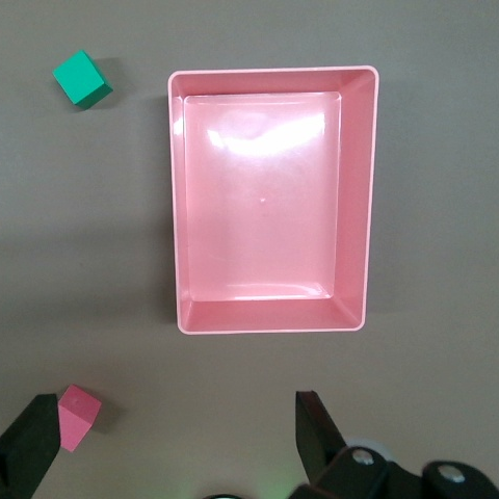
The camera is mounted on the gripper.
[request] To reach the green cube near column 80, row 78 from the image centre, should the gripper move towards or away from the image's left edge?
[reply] Towards
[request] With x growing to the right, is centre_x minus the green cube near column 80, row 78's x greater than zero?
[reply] Yes
